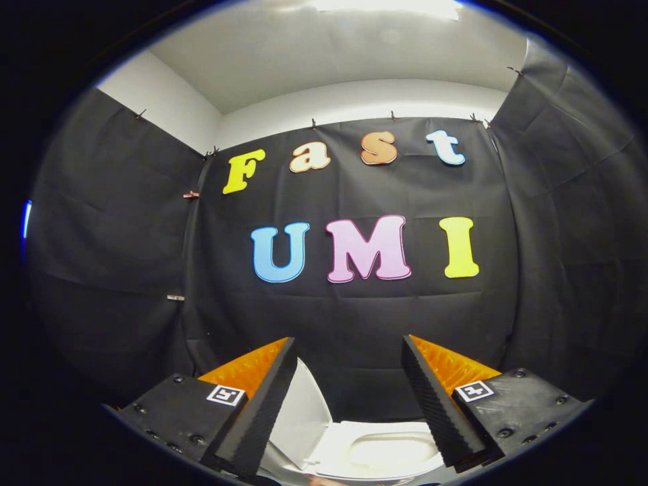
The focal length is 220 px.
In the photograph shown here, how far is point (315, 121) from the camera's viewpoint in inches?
55.30

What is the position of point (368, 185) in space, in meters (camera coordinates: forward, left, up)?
(1.092, -0.226, 0.345)

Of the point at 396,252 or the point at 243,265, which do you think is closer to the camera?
the point at 396,252

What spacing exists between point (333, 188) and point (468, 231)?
0.729 metres

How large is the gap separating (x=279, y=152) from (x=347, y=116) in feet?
1.954

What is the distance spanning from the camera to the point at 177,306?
42.25 inches

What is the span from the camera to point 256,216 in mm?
1168

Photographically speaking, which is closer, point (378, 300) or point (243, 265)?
point (378, 300)

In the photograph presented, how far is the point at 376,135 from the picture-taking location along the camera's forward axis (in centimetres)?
121.5

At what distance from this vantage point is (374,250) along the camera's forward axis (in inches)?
38.13

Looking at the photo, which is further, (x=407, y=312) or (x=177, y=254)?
(x=177, y=254)

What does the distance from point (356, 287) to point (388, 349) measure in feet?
1.165

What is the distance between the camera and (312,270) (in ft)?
3.299

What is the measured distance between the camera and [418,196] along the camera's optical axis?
101.8cm

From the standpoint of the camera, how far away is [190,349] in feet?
3.416

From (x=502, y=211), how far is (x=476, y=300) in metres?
0.576

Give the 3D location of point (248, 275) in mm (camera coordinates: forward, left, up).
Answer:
(1078, 388, -183)
